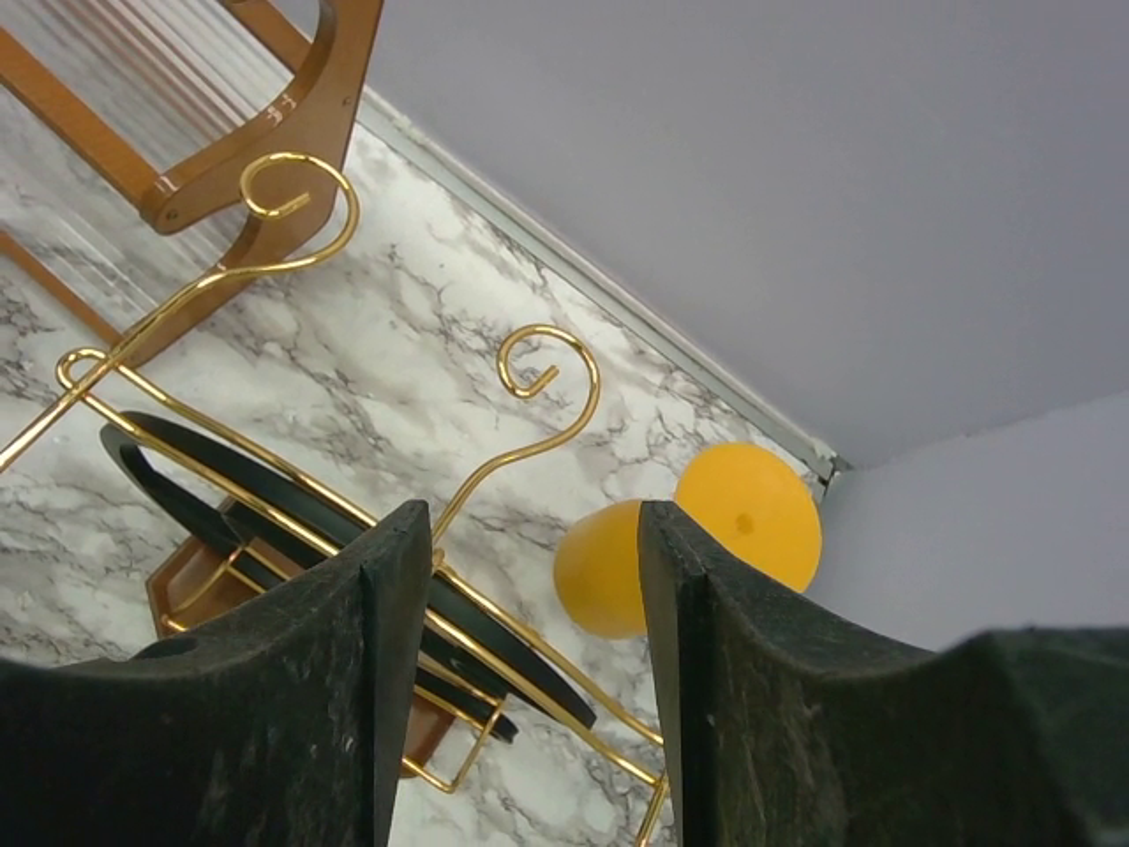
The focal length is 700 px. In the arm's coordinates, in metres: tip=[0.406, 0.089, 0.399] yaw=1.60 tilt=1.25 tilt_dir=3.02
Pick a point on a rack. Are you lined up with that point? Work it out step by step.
Rack: pixel (212, 468)
Spot straight below the gripper: (324, 620)
Error right in the picture ≈ -0.070 m
Error up in the picture ≈ 0.032 m
Picture right, in the arm's axes = (cos(yaw), sin(yaw)) = (cos(1.60), sin(1.60)) = (-0.029, 1.000)
Picture up, in the arm's axes = (-sin(yaw), cos(yaw)) = (-1.000, -0.029)
Move = error right × picture right + error up × picture up = -0.070 × (-0.029, 1.000) + 0.032 × (-1.000, -0.029) = (-0.030, -0.071) m
Goal = tip + move = (0.406, 0.089) + (-0.030, -0.071) = (0.376, 0.018) m
Length of the move = √((-0.030)² + (-0.071)²) = 0.077 m
Lined up (within 0.02 m)? 0.077 ≥ 0.02, so no
